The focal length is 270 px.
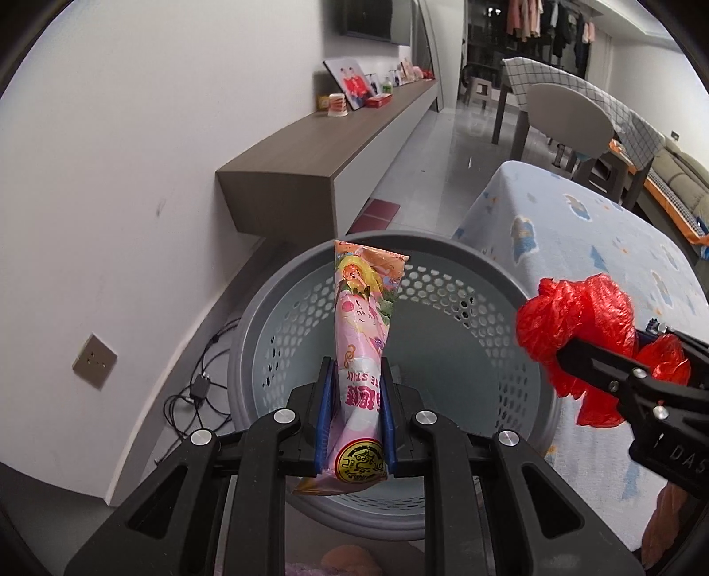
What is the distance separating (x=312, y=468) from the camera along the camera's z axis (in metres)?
0.066

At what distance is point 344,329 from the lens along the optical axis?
0.108 m

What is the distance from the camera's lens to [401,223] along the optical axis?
1.022 meters

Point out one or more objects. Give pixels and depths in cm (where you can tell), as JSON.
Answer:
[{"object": "low wall shelf", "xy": [337, 138], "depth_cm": 65.8}, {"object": "grey perforated basket", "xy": [443, 257], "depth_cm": 26.6}, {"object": "pink snack wrapper", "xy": [361, 337], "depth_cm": 10.5}, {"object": "red bag", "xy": [572, 310], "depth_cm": 10.0}, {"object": "chair", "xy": [567, 115]}]

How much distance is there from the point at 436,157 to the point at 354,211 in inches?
44.20

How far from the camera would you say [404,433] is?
0.242 feet

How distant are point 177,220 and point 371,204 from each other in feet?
2.553

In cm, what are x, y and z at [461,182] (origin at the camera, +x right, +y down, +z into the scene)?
(56.9, -60.8, 128.4)

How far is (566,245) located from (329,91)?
1.075 meters

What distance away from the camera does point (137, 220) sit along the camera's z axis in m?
0.400

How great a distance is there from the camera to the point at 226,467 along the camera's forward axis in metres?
0.062

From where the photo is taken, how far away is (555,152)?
1946mm

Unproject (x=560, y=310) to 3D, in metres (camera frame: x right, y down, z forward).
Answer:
(0.099, 0.007, 0.103)

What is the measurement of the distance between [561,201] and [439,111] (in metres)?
2.896

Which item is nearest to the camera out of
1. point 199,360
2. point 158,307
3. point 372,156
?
point 158,307

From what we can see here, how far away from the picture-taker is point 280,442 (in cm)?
7.0

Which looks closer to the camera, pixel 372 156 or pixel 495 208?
pixel 495 208

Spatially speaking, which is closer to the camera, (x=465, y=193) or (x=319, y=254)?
(x=319, y=254)
